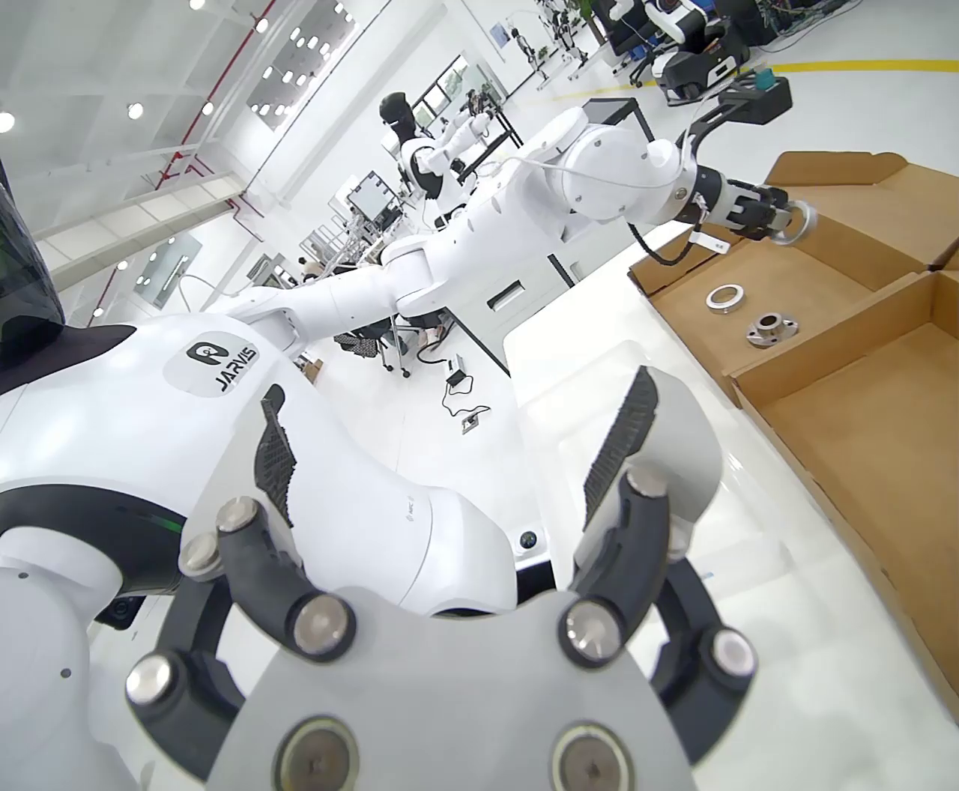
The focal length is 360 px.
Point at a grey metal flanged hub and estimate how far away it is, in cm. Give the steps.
Location: (769, 331)
Opposite edges: (748, 340), (791, 318)
Size in pixels = √((791 - 748)² + (340 - 318)²) = 48 px
True size ≈ 5.8 cm
Distance = focal length · true size / size in pixels = 360 · 5.8 / 48 = 43.5 cm
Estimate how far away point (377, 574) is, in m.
0.420
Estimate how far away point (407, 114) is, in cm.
166.0
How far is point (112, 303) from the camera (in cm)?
495.7
